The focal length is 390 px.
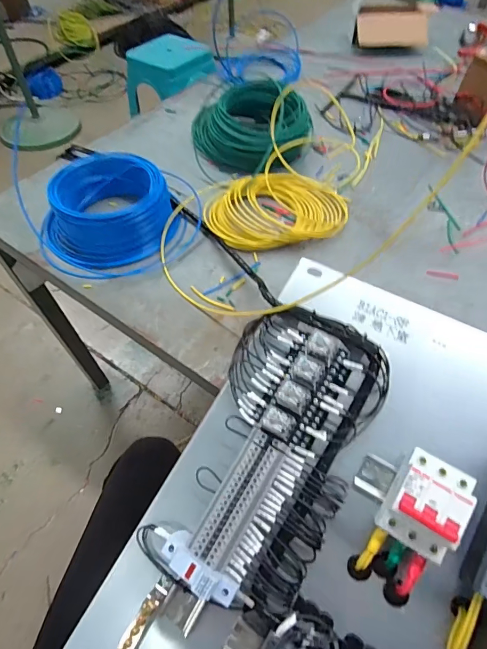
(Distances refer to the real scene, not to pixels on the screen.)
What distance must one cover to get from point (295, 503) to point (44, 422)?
0.93 meters

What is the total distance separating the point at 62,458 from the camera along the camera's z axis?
103.2 centimetres

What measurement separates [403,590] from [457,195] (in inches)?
24.03

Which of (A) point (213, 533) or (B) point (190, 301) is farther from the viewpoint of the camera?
(B) point (190, 301)

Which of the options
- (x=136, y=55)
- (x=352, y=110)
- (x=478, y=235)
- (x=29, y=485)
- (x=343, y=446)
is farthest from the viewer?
(x=136, y=55)

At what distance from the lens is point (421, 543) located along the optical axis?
1.081 feet

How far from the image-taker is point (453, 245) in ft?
1.98

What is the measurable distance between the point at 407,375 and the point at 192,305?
290mm

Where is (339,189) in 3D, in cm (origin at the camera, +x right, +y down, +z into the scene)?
(17.3, -24.2, 70.0)

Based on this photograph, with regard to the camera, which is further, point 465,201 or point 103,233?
point 465,201

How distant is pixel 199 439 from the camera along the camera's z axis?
0.44 meters

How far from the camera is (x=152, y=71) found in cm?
159.3

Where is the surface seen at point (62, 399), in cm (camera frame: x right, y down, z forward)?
(-52.5, 21.9, 113.2)

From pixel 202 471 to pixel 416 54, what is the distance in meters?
1.11

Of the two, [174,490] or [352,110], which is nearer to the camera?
[174,490]

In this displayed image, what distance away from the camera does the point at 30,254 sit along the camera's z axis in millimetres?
618

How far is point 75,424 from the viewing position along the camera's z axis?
1092mm

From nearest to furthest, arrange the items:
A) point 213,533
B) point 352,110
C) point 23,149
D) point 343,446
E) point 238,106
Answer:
1. point 213,533
2. point 343,446
3. point 238,106
4. point 352,110
5. point 23,149

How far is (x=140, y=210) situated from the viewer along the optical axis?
0.60 meters

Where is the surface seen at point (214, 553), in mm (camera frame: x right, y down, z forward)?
(-26, 209, 355)

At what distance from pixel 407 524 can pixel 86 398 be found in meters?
1.00

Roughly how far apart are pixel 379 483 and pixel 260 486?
0.12 metres

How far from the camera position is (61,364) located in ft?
3.85
